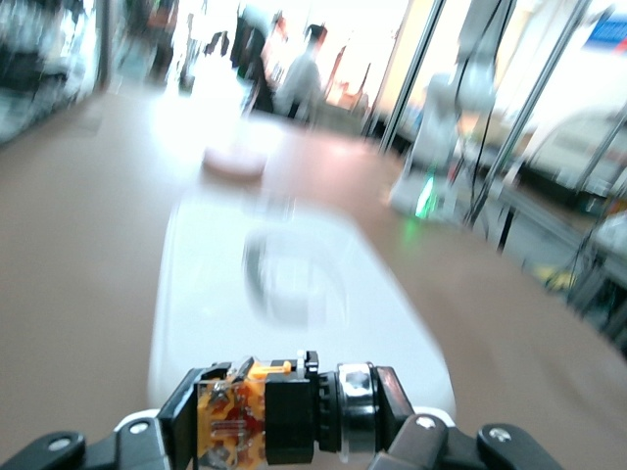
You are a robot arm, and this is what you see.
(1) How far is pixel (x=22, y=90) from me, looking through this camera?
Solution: approx. 103.0 centimeters
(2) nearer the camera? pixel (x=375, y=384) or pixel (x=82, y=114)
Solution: pixel (x=375, y=384)
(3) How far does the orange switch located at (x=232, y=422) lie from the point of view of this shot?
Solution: approx. 12.3 centimeters
